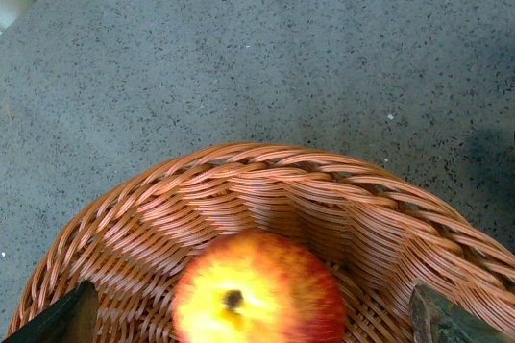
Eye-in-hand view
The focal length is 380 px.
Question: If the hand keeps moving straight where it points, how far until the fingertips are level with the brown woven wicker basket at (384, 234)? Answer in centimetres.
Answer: 5.6

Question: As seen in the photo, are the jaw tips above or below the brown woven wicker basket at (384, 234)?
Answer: below

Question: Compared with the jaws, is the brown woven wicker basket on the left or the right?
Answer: right

